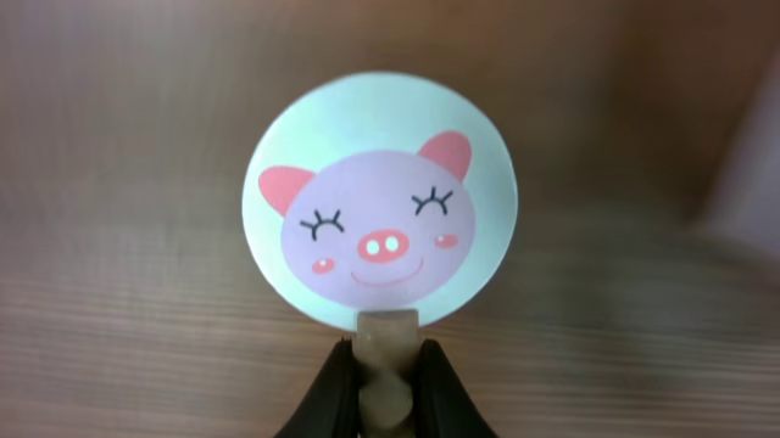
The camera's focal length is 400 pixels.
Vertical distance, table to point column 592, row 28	0 cm
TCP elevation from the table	9 cm
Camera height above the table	16 cm
